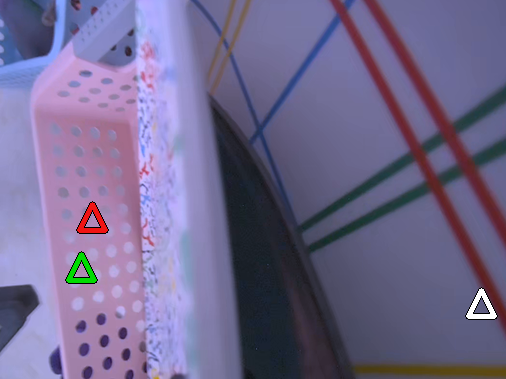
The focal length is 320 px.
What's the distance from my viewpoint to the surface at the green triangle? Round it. 21 cm.
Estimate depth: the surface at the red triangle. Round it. 22 cm.
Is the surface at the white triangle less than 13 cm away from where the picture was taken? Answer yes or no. Yes.
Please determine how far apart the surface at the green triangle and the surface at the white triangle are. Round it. 22 cm.
